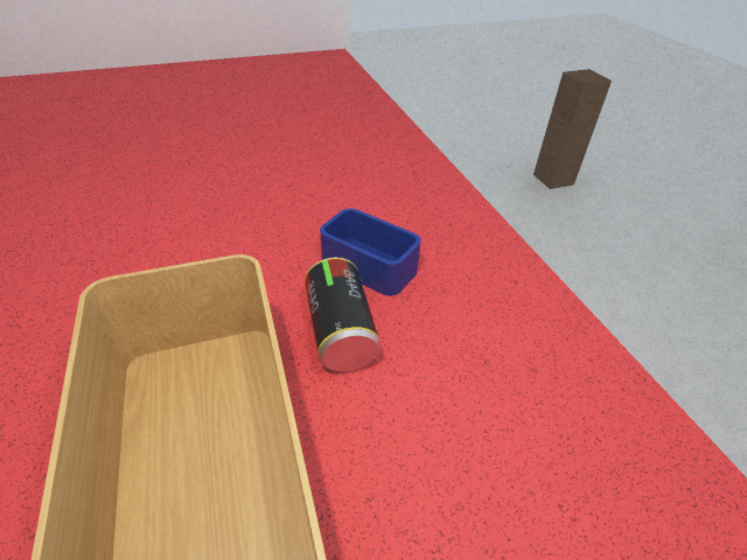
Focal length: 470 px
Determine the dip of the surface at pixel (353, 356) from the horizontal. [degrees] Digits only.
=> 90
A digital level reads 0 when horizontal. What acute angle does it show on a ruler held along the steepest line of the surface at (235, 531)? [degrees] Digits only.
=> 0
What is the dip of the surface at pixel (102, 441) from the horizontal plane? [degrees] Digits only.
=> 90
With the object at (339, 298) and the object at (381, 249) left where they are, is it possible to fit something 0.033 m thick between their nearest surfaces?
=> No
